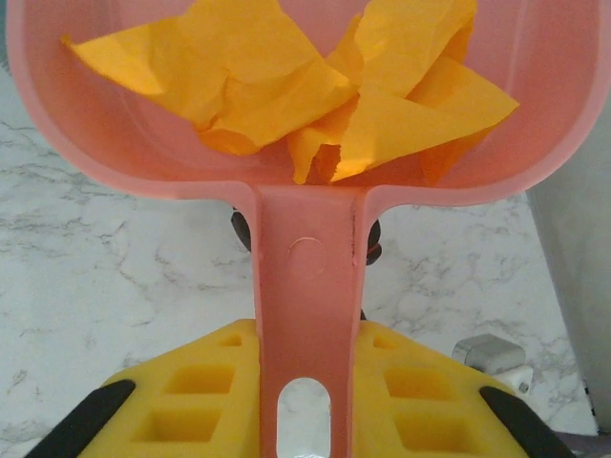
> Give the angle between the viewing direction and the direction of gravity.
21 deg
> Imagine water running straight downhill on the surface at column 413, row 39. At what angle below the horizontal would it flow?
31 deg
